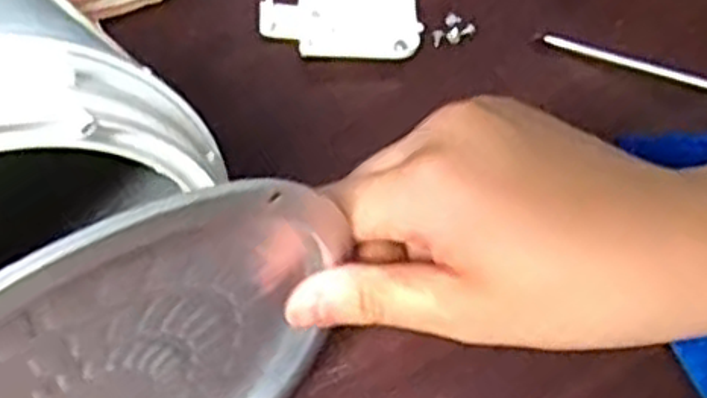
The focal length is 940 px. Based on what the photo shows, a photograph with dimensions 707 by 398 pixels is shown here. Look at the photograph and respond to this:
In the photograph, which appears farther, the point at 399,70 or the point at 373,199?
the point at 399,70

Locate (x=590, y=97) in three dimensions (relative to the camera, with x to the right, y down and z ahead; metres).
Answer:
(0.121, -0.051, 0.475)

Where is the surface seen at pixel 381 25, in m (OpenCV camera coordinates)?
(0.015, -0.090, 0.489)

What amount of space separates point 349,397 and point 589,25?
0.324 meters

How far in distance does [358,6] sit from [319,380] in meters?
0.211

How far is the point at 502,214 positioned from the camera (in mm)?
248

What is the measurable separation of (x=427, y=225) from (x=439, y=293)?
0.077ft

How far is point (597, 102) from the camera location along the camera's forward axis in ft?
1.559

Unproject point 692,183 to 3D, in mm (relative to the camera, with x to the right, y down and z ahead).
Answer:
(100, -5, 272)

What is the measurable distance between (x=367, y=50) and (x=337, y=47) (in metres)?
0.016

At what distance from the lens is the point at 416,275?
0.270 metres

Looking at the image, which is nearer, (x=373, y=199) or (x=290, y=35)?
(x=373, y=199)

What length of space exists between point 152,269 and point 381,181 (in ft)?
0.231

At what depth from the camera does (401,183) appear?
0.839 feet

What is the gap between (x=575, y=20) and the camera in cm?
59.6

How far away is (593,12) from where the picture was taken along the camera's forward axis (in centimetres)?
59.3

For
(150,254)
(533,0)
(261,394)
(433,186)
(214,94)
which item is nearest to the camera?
(150,254)

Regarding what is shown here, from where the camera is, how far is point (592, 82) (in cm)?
47.4

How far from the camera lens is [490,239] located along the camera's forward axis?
25.0 cm

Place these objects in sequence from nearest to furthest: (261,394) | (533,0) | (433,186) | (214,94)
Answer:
(433,186)
(261,394)
(214,94)
(533,0)

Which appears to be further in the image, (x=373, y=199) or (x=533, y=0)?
(x=533, y=0)

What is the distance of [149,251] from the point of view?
216 mm

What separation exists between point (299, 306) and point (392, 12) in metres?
0.256
